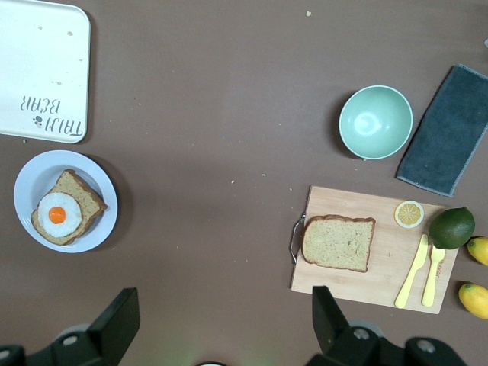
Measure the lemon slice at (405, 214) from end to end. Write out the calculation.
True size ≈ 5.9 cm
Endpoints: (394, 214), (423, 214)
Size in pixels = 423 − 394 = 29 px
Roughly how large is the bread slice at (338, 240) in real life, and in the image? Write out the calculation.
True size ≈ 14.1 cm
Endpoints: (304, 236), (369, 245)
Size in pixels = √((369 − 304)² + (245 − 236)²) = 66 px
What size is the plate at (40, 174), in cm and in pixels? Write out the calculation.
True size ≈ 22.1 cm
Endpoints: (14, 201), (117, 201)
Size in pixels = 117 − 14 = 103 px
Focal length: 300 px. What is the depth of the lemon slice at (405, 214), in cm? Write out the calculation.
Depth = focal length × true size / size in pixels = 300 × 5.9 / 29 = 61.0 cm
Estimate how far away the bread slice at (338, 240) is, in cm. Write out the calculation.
Depth = focal length × true size / size in pixels = 300 × 14.1 / 66 = 64.1 cm
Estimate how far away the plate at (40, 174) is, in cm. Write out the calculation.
Depth = focal length × true size / size in pixels = 300 × 22.1 / 103 = 64.4 cm
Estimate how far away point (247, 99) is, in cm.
59.2
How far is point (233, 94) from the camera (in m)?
0.592
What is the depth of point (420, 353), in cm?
9.2
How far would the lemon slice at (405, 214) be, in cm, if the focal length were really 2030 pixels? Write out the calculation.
Depth = focal length × true size / size in pixels = 2030 × 5.9 / 29 = 413.0 cm
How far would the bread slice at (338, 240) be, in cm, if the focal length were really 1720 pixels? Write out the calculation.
Depth = focal length × true size / size in pixels = 1720 × 14.1 / 66 = 367.5 cm
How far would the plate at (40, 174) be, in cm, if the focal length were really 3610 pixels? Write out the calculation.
Depth = focal length × true size / size in pixels = 3610 × 22.1 / 103 = 774.6 cm
